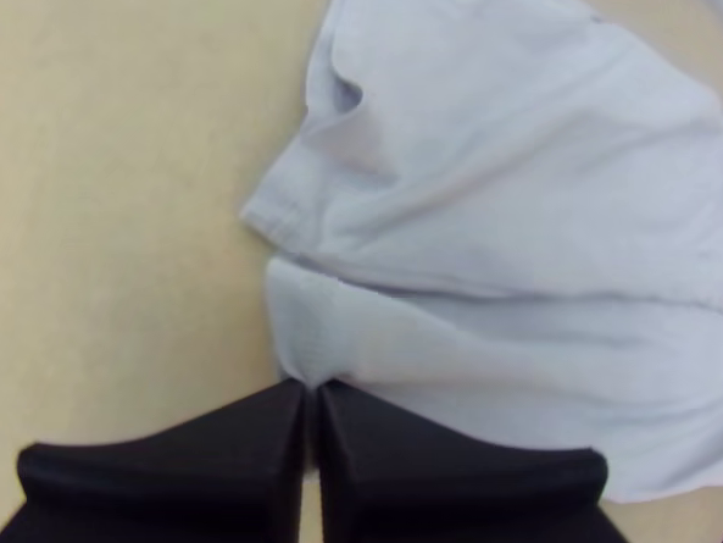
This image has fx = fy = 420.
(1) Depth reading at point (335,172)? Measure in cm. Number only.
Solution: 15.8
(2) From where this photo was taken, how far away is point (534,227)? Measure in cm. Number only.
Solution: 17.8
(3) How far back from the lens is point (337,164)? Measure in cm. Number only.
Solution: 15.8
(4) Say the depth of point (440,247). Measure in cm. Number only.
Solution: 16.1
